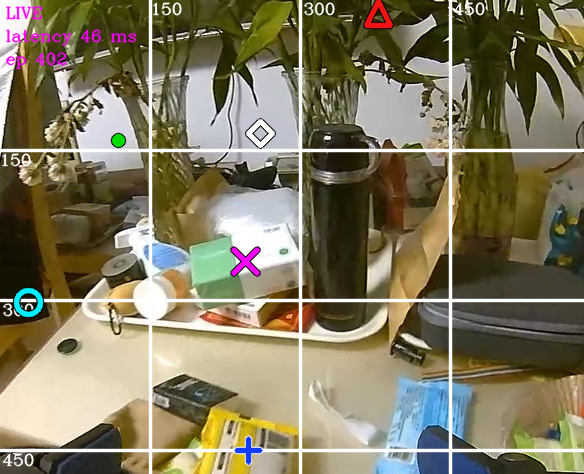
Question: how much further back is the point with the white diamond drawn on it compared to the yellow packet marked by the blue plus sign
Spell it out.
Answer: eighty-six centimetres

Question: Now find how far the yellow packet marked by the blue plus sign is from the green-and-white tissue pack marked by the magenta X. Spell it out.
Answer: twenty-five centimetres

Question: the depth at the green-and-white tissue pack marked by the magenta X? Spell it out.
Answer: fifty-three centimetres

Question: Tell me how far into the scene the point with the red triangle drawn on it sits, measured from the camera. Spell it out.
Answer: fifty-seven centimetres

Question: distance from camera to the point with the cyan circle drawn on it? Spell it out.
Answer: seventy-four centimetres

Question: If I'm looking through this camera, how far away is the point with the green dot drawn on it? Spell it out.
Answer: one hundred twenty-seven centimetres

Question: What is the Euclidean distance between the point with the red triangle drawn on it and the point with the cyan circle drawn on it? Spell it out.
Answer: seventy-five centimetres

